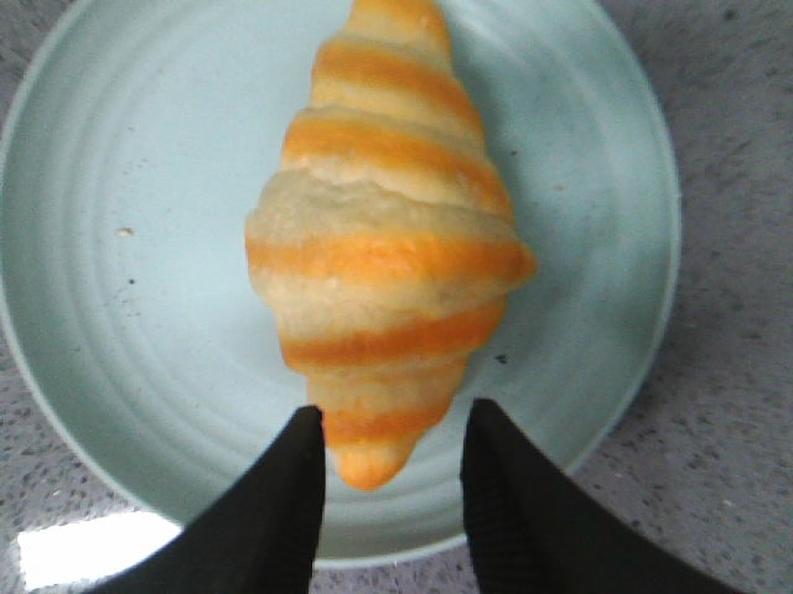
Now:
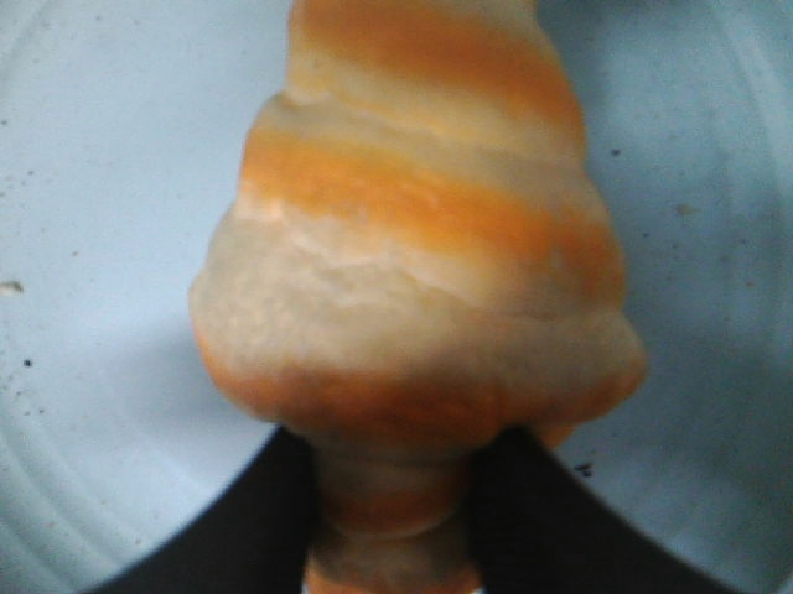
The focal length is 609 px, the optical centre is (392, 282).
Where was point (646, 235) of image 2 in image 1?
[536, 204]
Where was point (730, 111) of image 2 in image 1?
[581, 128]
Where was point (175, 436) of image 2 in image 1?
[230, 339]
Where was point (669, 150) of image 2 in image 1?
[548, 152]
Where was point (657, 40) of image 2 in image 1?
[536, 87]
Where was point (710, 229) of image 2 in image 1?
[575, 199]
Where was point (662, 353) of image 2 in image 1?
[549, 277]
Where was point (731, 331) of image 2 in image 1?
[591, 261]
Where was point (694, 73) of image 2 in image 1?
[558, 106]
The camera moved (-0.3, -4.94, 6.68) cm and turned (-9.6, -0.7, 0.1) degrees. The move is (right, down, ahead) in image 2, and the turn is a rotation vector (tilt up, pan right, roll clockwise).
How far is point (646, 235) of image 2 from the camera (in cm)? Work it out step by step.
In image 1: (536, 204)
Lens distortion: small
With the camera's turn undone = (536, 204) rotated by (9.6, 0.7, -0.1) degrees = (549, 96)
Disparity in y = 96 − 235 = -139 px
Pixels from centre = 96 − 282 = -186 px
Depth = (focal length × move down − pixels from centre × move ahead) ÷ disparity = (609 × (-4.94) − (-186) × 6.68) ÷ (-139) = (-3008.46 − (-1242.48)) ÷ (-139) = -1765.98 ÷ (-139) = 12.7 cm
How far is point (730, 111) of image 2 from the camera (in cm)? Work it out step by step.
In image 1: (581, 128)
Lens distortion: small
With the camera's turn undone = (581, 128) rotated by (9.6, 0.7, -0.1) degrees = (600, 12)
Disparity in x = 600 − 730 = -130 px
Pixels from centre = 600 − 392 = 208 px
Depth = (focal length × move right − pixels from centre × move ahead) ÷ disparity = (609 × (-0.3) − 208 × 6.68) ÷ (-130) = (-182.7 − 1389.44) ÷ (-130) = -1572.14 ÷ (-130) = 12.1 cm
